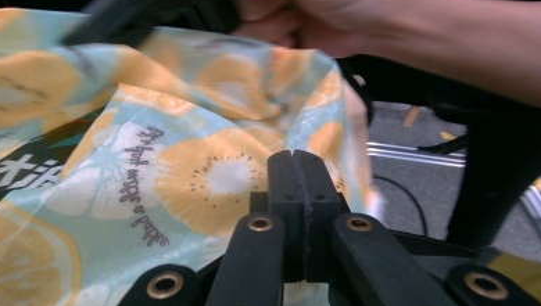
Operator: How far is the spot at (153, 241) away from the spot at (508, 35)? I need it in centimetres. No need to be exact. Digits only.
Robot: 26
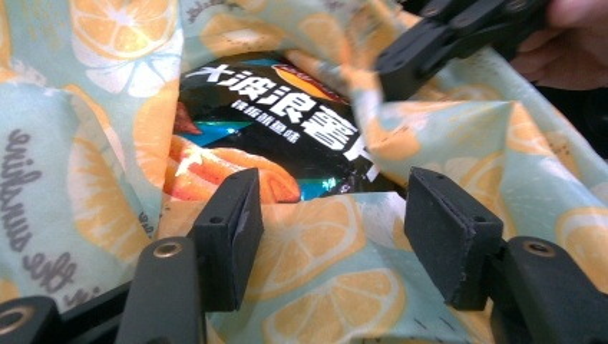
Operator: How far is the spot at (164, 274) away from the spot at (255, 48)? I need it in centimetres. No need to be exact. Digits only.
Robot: 15
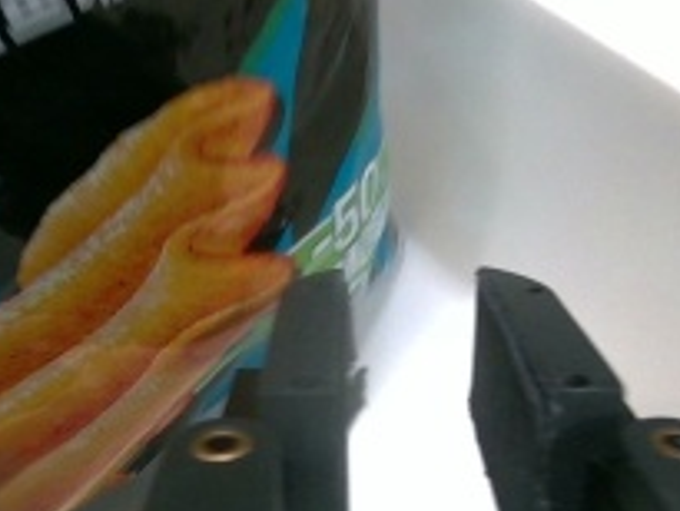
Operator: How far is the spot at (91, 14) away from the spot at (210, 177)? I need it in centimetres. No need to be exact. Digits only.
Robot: 3
